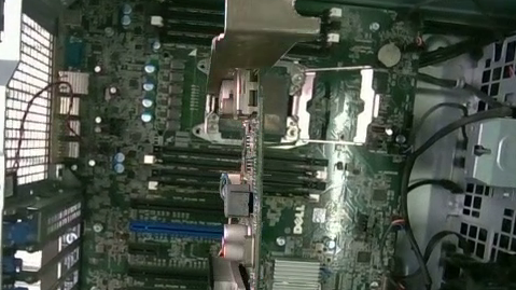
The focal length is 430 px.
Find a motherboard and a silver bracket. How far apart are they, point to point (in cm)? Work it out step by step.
Motherboard: pixel (144, 151), depth ≈ 37.2 cm
Silver bracket: pixel (265, 26), depth ≈ 10.4 cm
Offset across the image ≈ 7.1 cm
Depth offset = 37.2 - 10.4 = 26.8 cm
Distance = sqrt(offset across the image^2 + depth offset^2) = sqrt(7.1^2 + 26.8^2) = 27.7 cm
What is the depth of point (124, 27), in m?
0.36
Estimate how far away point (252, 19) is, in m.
0.10
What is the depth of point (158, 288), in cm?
38.6
